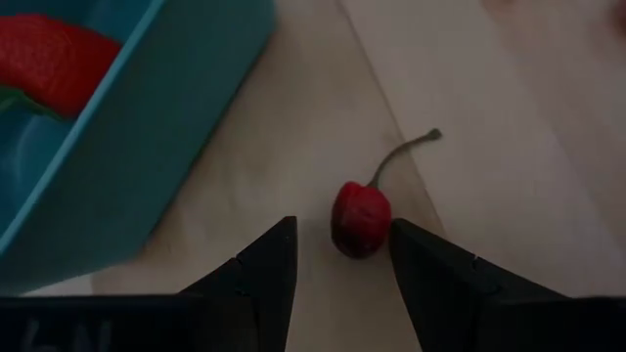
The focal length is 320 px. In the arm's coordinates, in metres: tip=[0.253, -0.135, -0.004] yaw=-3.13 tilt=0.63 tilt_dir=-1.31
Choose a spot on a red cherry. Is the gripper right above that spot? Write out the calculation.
Red cherry: at (359, 217)
Spot straight below the gripper: (344, 234)
Gap right in the image ≈ 0.005 m
Gap up in the image ≈ 0.005 m
Image right, in the arm's axes = (cos(yaw), sin(yaw)) = (cos(-3.13), sin(-3.13)) = (-1.000, -0.012)
Image up, in the arm's axes = (-sin(yaw), cos(yaw)) = (0.012, -1.000)
Move = gap right × image right + gap up × image up = 0.005 × (-1.000, -0.012) + 0.005 × (0.012, -1.000) = (-0.005, -0.005) m
New position = tip + move = (0.253, -0.135) + (-0.005, -0.005) = (0.248, -0.140) m
Distance to move = √((-0.005)² + (-0.005)²) = 0.007 m
Lined up (within 0.02 m)? 0.007 < 0.02, so yes
